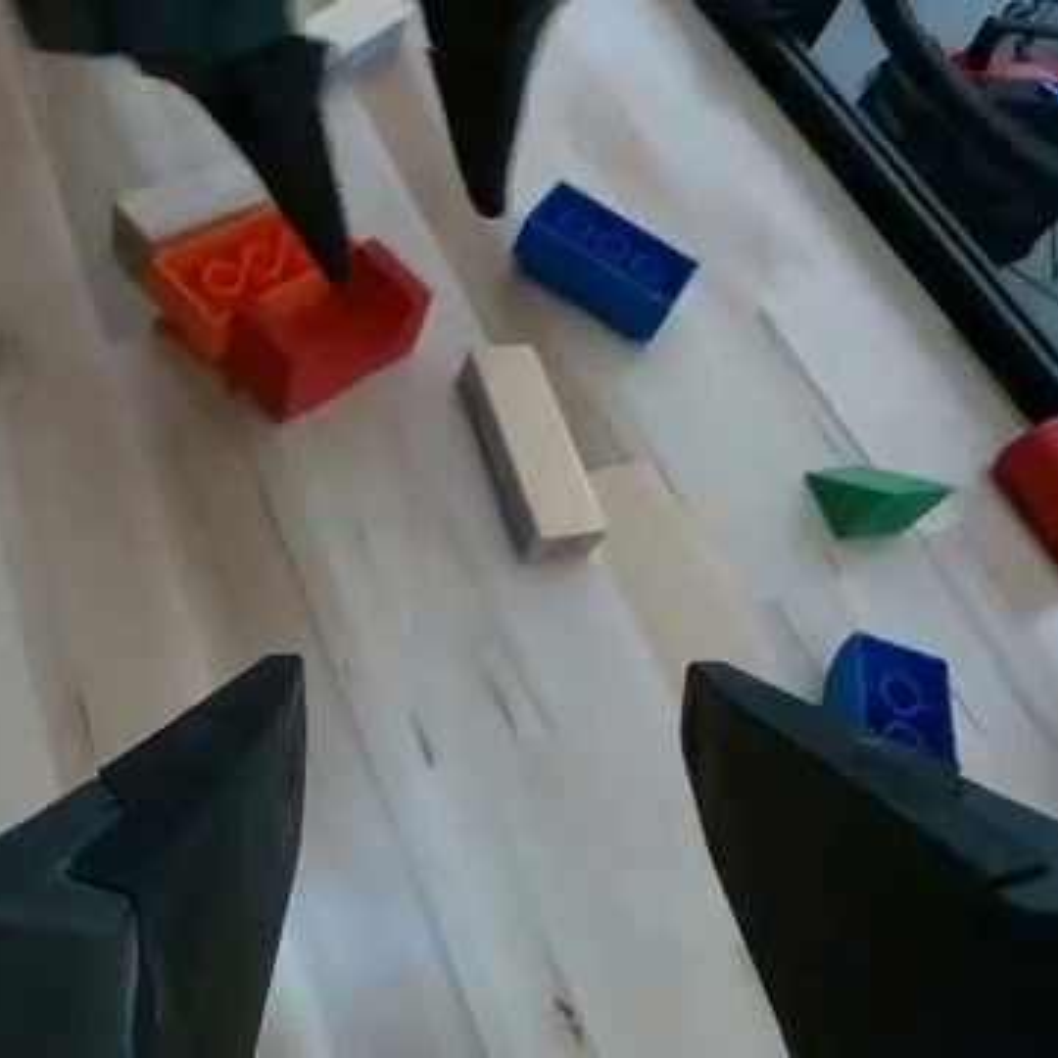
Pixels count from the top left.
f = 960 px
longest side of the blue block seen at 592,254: 61 millimeters
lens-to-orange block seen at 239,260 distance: 315 millimeters
